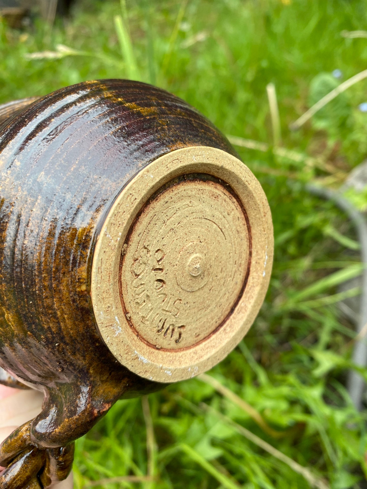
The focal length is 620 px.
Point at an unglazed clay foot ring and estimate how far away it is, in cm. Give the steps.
Location: (181, 264)
Edge pixels: (146, 377), (217, 150)
Apparent size = sqrt((217 - 146)^2 + (377 - 150)^2) = 238 px
True size: about 7.4 cm
Depth = focal length * true size / apparent size = 620 * 7.4 / 238 = 19.3 cm
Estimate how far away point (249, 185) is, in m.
0.200
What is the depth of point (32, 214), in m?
0.175
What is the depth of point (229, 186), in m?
0.201
